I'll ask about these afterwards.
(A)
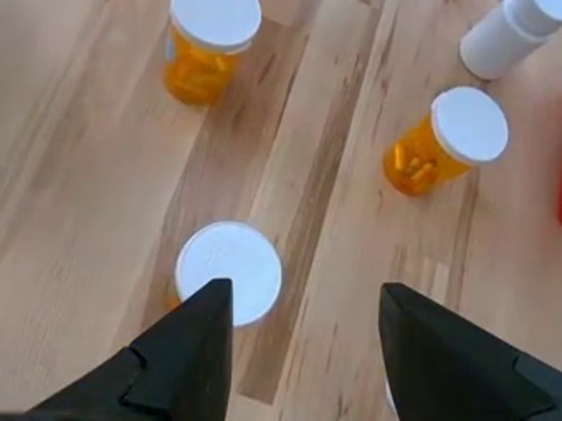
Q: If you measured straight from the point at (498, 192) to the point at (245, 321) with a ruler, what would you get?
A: 0.231 m.
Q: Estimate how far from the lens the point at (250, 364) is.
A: 0.281 m.
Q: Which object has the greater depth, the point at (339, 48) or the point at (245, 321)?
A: The point at (339, 48).
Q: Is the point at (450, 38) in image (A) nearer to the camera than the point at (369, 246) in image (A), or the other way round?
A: The point at (369, 246) in image (A).
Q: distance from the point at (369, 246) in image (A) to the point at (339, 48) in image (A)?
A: 0.139 m.
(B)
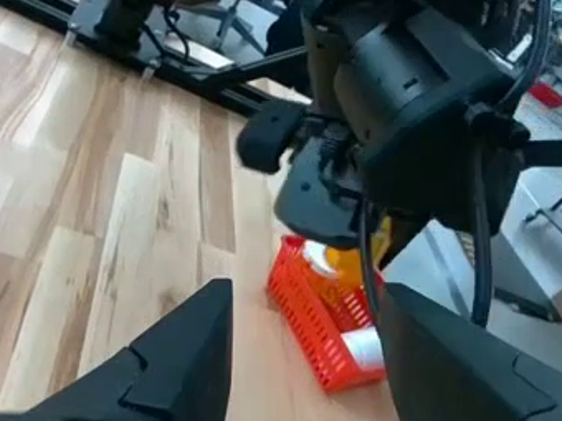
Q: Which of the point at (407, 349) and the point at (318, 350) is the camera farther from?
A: The point at (318, 350).
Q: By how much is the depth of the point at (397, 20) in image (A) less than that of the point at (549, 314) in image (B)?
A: 2.820 m.
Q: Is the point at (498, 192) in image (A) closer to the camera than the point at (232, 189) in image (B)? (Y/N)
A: Y.
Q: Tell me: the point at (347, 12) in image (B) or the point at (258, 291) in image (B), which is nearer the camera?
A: The point at (347, 12) in image (B).
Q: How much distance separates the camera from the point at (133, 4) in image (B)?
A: 0.684 m.
